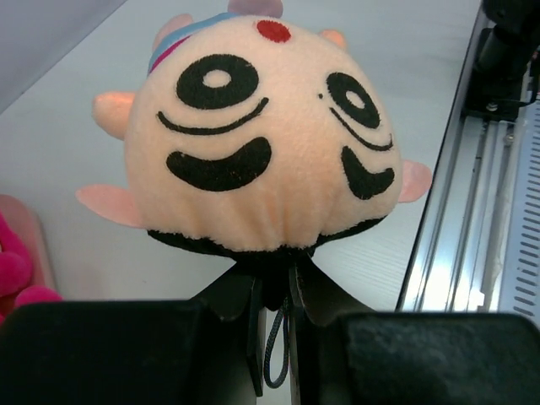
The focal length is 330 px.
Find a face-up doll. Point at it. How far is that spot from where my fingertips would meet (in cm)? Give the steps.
Where the fingertips would meet: pixel (276, 245), depth ≈ 14.9 cm
Face-up doll: pixel (256, 131), depth ≈ 8.9 cm
Ahead = object depth − fingertip depth = 8.9 − 14.9 = -6.0 cm
Right of the fingertips ≈ -0.6 cm
Down from the fingertips ≈ -3.9 cm
Distance = √(ahead² + right² + down²) = √((-6.0)² + (-0.6)² + (-3.9)²) = 7.2 cm
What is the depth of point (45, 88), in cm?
59.3
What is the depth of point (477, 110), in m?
0.46
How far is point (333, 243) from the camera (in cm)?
39.0
